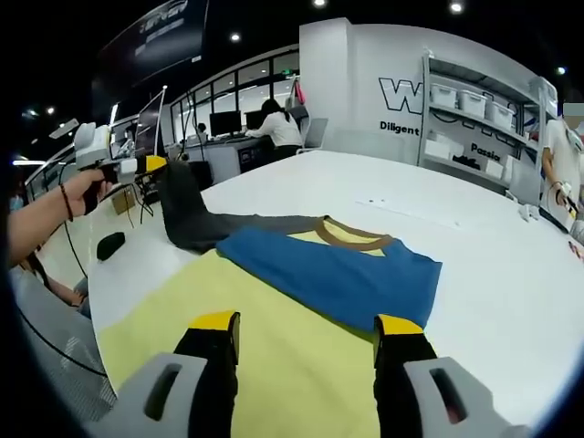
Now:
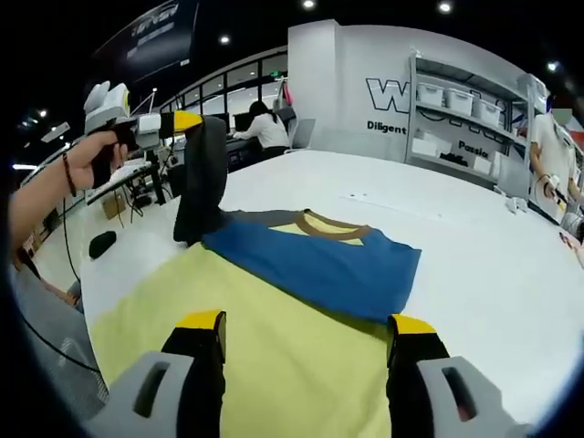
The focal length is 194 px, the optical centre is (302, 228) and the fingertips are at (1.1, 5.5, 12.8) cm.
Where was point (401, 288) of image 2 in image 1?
[423, 302]
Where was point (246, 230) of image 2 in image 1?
[263, 237]
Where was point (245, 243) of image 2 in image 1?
[261, 251]
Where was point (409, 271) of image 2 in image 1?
[430, 284]
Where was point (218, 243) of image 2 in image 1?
[233, 250]
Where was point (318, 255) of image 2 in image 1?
[338, 266]
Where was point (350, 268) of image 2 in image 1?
[370, 279]
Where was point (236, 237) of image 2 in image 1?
[252, 245]
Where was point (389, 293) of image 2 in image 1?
[410, 306]
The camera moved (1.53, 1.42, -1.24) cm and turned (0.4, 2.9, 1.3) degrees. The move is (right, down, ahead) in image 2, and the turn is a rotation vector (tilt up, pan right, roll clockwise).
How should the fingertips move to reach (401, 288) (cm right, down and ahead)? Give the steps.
Same point in image 1: (423, 302)
Lens distortion: too large to triangulate
Estimated depth: about 19.8 cm
Right of the camera: about 11.7 cm
Down from the camera: about 7.1 cm
Offset = (right, down, depth) - fingertips = (11.7, 7.1, 19.8) - (1.1, 5.5, 12.8) = (10.6, 1.6, 7.0) cm
Between the fingers? no
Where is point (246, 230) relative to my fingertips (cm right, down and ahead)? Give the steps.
Same point in image 1: (263, 237)
Lens distortion: small
With the camera's turn undone = (263, 237) rotated by (-0.4, -2.9, -1.3) degrees = (253, 239)
Disparity in y = 239 - 230 = 9 px, too small to triangulate
Estimated depth: about 32.3 cm
Right of the camera: about -9.5 cm
Down from the camera: about 0.4 cm
Offset = (right, down, depth) - fingertips = (-9.5, 0.4, 32.3) - (1.1, 5.5, 12.8) = (-10.6, -5.1, 19.5) cm
Between the fingers? no
